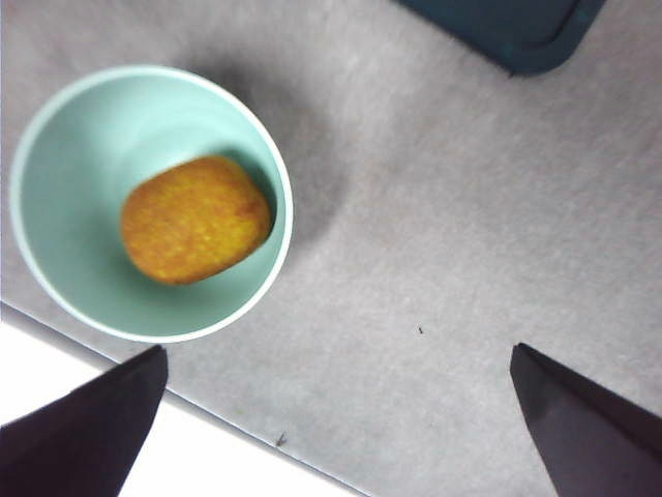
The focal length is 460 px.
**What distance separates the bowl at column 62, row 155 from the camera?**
21.8 centimetres.

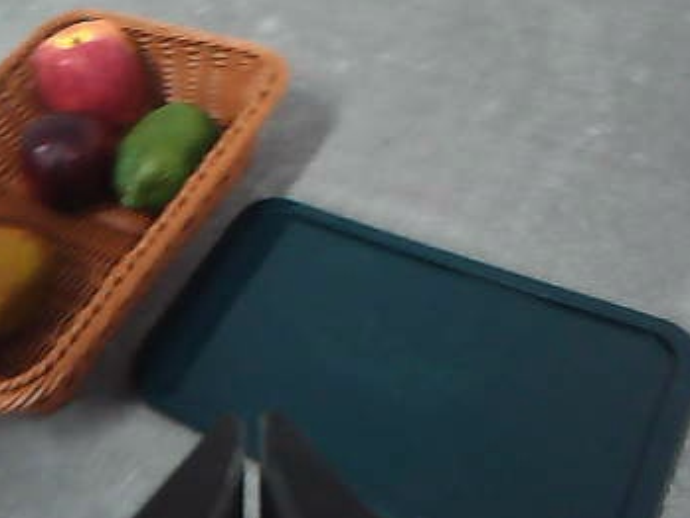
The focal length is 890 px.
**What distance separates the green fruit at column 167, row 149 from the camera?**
51.5 centimetres.

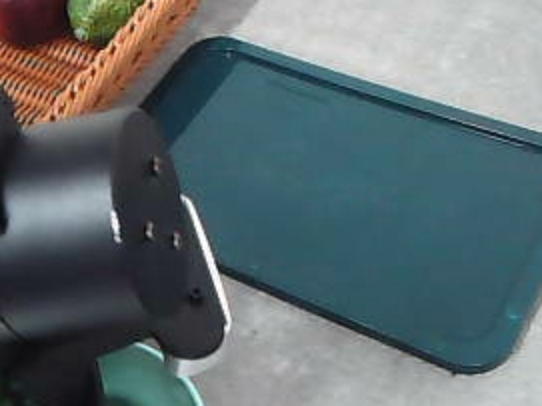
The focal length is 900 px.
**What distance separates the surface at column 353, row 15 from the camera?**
63.0 centimetres.

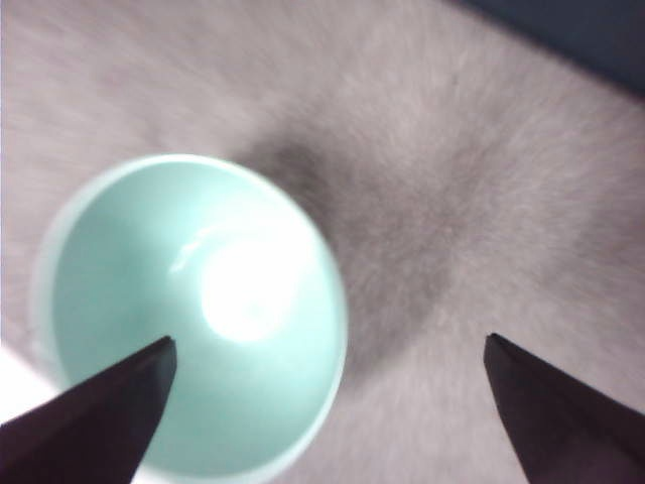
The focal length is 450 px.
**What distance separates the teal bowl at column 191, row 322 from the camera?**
20.7 centimetres.

